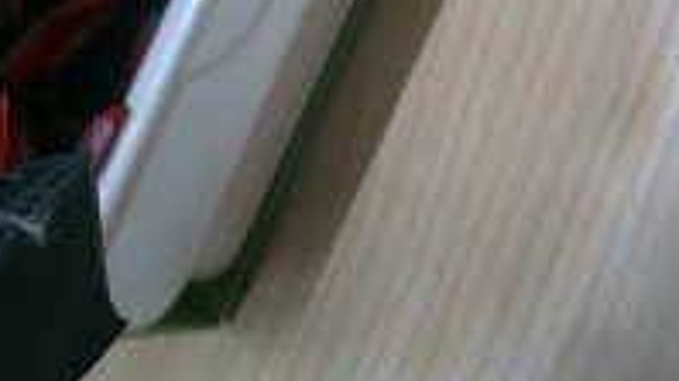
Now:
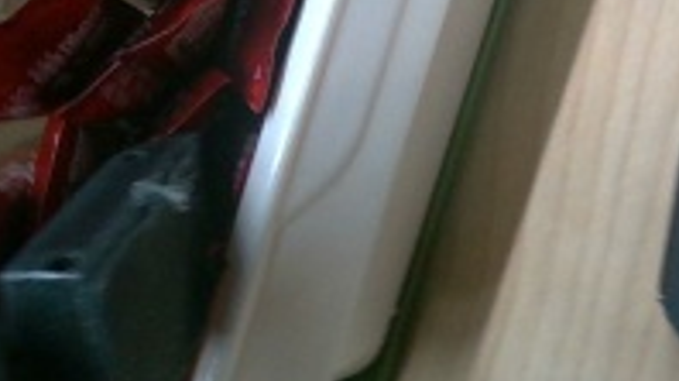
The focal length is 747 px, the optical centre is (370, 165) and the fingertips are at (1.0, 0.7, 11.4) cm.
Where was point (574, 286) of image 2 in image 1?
[417, 201]
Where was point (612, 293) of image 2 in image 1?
[449, 206]
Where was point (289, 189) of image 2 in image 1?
[189, 54]
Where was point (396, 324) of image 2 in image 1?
[253, 235]
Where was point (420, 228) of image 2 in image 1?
[288, 142]
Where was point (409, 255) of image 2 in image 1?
[275, 167]
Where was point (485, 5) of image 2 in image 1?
out of view
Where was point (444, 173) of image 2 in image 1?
[315, 96]
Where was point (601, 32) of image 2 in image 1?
out of view
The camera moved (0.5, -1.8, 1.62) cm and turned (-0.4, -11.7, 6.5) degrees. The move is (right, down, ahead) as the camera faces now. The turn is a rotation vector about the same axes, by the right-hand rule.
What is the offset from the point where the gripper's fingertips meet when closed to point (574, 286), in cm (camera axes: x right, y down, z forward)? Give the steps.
In image 1: (417, 201)
Lens distortion: small
Corrected for the turn = (417, 201) rotated by (0.4, 11.7, -6.5) degrees = (578, 182)
Parallax in y = 182 − 286 = -104 px
Pixels from centre = 182 − 165 = 17 px
Depth = (focal length × move down − pixels from centre × move ahead) / parallax = (747 × (-1.8) − 17 × 1.62) / (-104) = (-1344.6 − 27.54) / (-104) = -1372.14 / (-104) = 13.2 cm
Right of the camera = (x − centre x) × depth / focal length = (574 − 370) × 13.2 / 747 = 3.6 cm
Down from the camera = (y − centre y) × depth / focal length = (286 − 165) × 13.2 / 747 = 2.1 cm
Offset = (right, down, depth) − fingertips = (3.6, 2.1, 13.2) − (1.0, 0.7, 11.4) = (2.6, 1.4, 1.8) cm
Between the fingers? no
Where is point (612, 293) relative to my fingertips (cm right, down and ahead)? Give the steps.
In image 1: (449, 206)
Lens distortion: small
Corrected for the turn = (449, 206) rotated by (0.4, 11.7, -6.5) degrees = (613, 184)
Parallax in y = 184 − 293 = -109 px
Pixels from centre = 184 − 165 = 19 px
Depth = (focal length × move down − pixels from centre × move ahead) / parallax = (747 × (-1.8) − 19 × 1.62) / (-109) = (-1344.6 − 30.78) / (-109) = -1375.38 / (-109) = 12.6 cm
Right of the camera = (x − centre x) × depth / focal length = (612 − 370) × 12.6 / 747 = 4.1 cm
Down from the camera = (y − centre y) × depth / focal length = (293 − 165) × 12.6 / 747 = 2.2 cm
Offset = (right, down, depth) − fingertips = (4.1, 2.2, 12.6) − (1.0, 0.7, 11.4) = (3.1, 1.5, 1.2) cm
Between the fingers? maybe
